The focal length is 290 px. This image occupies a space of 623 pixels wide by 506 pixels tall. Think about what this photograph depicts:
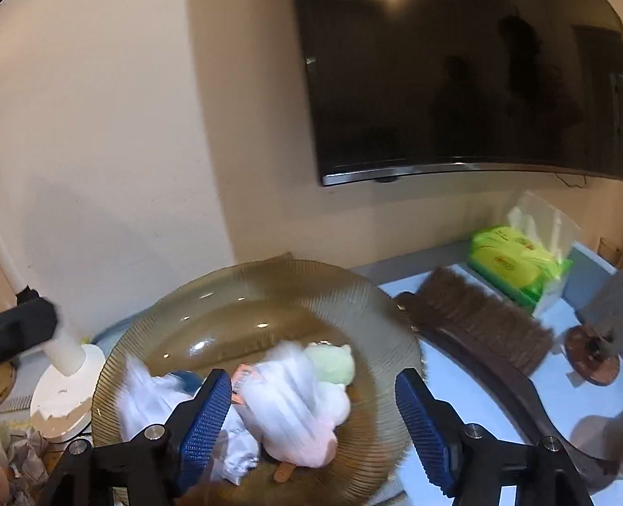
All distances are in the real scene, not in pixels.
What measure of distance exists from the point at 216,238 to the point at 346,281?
17.4cm

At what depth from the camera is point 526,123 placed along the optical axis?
26.8cm

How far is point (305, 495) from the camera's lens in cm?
15.3

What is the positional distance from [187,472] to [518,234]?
17.14 inches

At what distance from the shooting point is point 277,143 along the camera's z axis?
319 millimetres

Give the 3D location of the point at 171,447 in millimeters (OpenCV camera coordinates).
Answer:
(-40, 53, 60)

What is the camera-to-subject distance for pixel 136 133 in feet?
0.85

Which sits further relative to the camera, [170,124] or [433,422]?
[170,124]

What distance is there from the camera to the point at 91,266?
0.30m

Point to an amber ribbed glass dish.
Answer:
(257,295)

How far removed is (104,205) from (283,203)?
0.23m

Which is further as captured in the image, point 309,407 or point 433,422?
point 309,407

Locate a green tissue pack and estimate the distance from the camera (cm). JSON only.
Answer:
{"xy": [514, 262], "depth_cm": 31.0}

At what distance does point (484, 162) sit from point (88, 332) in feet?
1.93

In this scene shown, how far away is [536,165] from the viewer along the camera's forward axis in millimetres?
301

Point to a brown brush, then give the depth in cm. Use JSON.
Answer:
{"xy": [481, 327], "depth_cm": 26.4}

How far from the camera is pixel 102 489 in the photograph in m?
0.04

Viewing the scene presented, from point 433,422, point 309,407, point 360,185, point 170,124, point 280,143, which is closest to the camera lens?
point 433,422

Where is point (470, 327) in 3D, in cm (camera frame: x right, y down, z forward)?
(17.1, 7.5, 26.8)

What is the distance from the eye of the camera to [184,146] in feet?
0.94

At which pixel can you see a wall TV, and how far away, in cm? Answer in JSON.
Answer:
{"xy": [462, 75], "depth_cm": 22.6}
